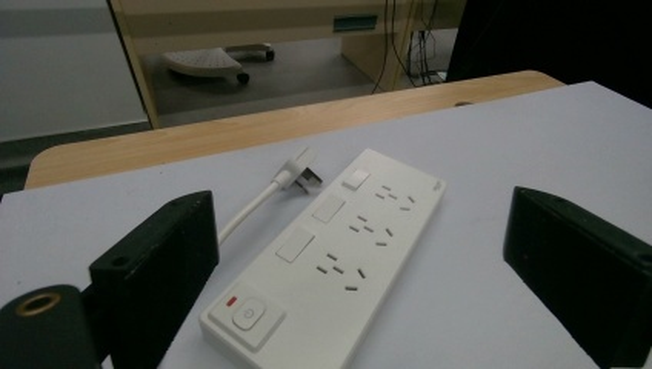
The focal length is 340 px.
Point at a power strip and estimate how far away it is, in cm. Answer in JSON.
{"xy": [288, 319], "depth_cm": 19.8}
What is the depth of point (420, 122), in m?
0.424
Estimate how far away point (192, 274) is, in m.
0.083
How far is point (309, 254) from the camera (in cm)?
23.3
